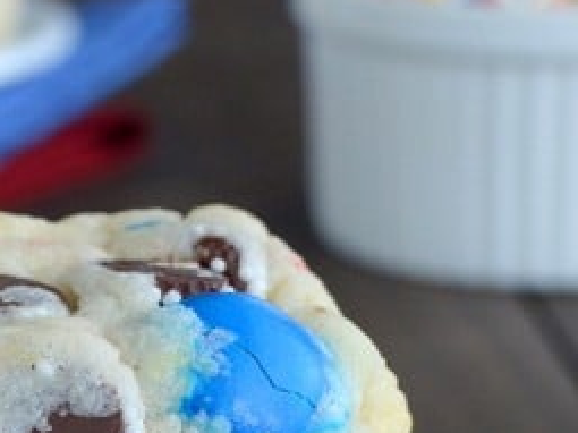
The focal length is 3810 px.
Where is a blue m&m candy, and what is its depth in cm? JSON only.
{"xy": [259, 372], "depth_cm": 29.2}
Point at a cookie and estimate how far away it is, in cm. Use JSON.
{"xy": [48, 404], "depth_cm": 28.8}
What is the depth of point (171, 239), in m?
0.313
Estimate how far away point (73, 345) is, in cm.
29.1
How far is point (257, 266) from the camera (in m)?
0.309
